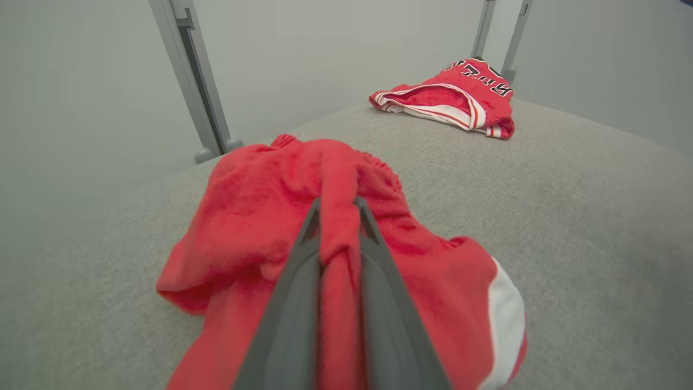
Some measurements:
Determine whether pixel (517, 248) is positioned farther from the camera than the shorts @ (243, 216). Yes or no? yes
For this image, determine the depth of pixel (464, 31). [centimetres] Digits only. 98.5
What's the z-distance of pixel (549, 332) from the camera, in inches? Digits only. 6.2
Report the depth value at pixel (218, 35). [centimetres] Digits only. 49.5
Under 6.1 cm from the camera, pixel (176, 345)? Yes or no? no
